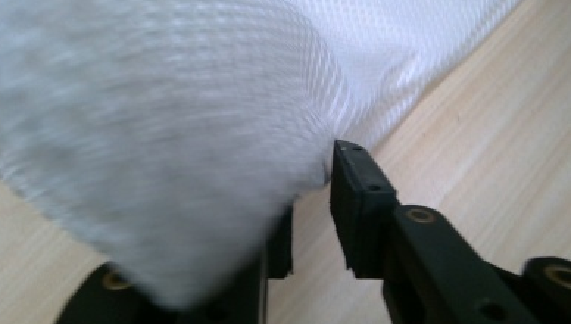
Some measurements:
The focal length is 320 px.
From the camera's point of view, is point (40, 223) more than 300 mm away? Yes or no?
no
Does the gap between the lens and point (18, 229) exceed 56 mm? Yes or no?
yes
Could you estimate how far point (562, 41) is from the camera in mm?
175 mm
How far does the camera sit from point (459, 78) in mm?
165 mm
What's the depth to point (292, 295) in mm?
137 mm
More than 200 mm between the camera and point (364, 47)? Yes or no?
no
